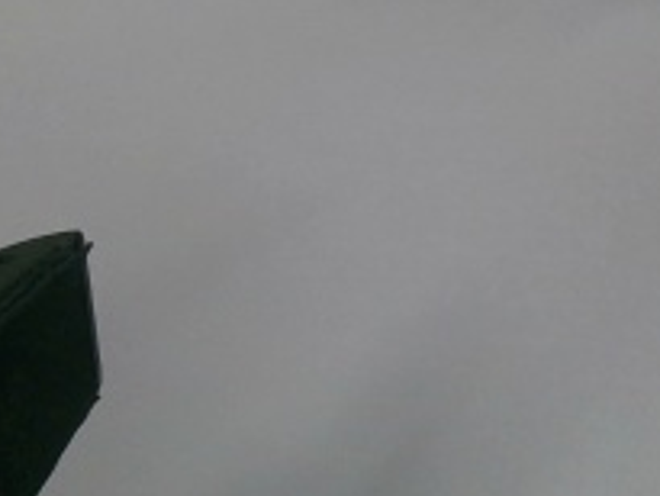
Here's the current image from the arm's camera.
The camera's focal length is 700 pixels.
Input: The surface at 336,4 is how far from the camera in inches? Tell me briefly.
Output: Maybe 12.6 in.
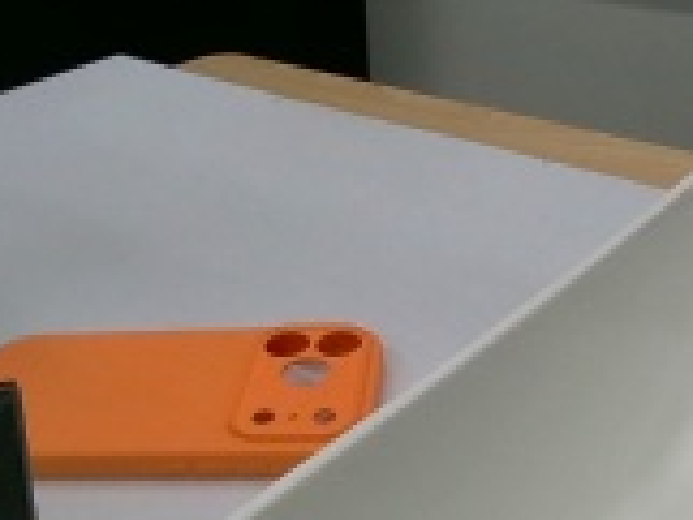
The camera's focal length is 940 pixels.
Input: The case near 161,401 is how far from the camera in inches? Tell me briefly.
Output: Maybe 12.7 in.
